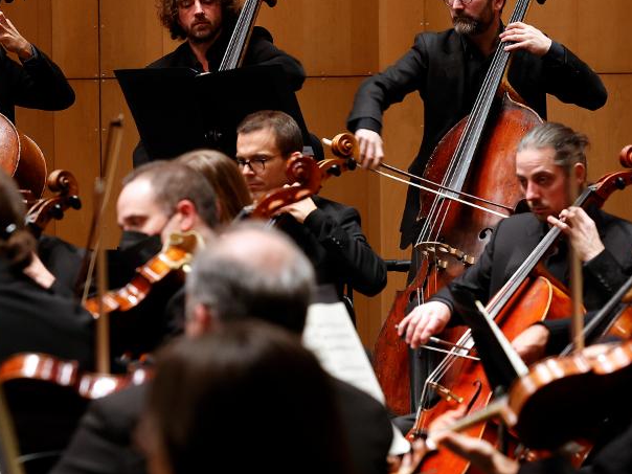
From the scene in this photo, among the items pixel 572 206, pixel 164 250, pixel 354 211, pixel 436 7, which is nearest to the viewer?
pixel 164 250

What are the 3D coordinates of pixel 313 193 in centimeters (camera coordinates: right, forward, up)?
(-1, 683, 10)

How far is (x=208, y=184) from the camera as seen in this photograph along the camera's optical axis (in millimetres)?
5959

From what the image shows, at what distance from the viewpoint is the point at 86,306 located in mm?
5658

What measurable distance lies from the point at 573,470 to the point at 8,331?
3.41ft

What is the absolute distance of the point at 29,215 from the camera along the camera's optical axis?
7003 mm

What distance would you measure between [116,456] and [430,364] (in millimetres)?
3915

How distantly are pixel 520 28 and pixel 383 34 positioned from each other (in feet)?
12.7

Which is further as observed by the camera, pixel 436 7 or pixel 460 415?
pixel 436 7

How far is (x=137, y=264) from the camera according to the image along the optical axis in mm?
6190

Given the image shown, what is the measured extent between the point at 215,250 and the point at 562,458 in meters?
0.87

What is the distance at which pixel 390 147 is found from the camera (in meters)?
12.4

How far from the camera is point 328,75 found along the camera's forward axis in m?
12.6

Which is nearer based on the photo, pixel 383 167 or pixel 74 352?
pixel 74 352

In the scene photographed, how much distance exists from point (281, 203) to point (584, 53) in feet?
19.5

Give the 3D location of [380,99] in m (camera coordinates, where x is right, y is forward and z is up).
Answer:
(0.20, 9.19, 0.43)

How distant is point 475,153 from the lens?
8406 mm

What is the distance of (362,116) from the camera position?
8988 millimetres

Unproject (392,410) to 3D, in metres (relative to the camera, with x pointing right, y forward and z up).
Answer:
(0.22, 8.15, -0.49)

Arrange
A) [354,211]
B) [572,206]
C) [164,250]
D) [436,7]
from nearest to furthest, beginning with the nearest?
[164,250], [572,206], [354,211], [436,7]

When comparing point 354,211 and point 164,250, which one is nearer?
point 164,250

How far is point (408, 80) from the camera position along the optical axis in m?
9.44

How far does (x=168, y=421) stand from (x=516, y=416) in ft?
5.64
